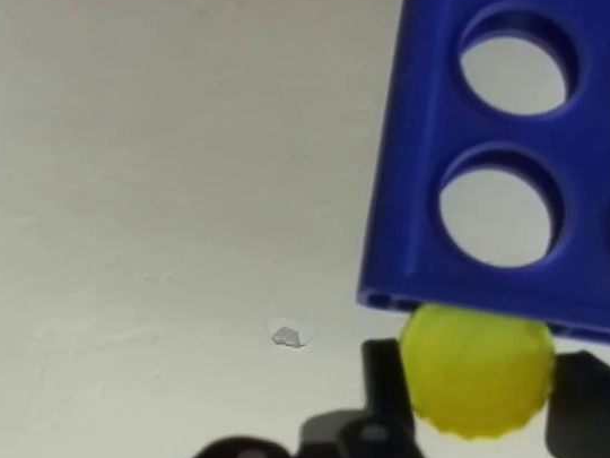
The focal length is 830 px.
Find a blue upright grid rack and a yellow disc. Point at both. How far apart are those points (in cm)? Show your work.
Blue upright grid rack: pixel (601, 145), depth ≈ 16.7 cm
Yellow disc: pixel (476, 360), depth ≈ 15.7 cm
Difference across the image ≈ 5.0 cm
Depth difference = 16.7 − 15.7 = 1.0 cm
Total distance = √(difference across the image² + depth difference²) = √(5.0² + 1.0²) = 5.1 cm
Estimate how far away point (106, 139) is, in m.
0.390
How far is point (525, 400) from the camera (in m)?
0.156
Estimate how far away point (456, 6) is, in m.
0.174
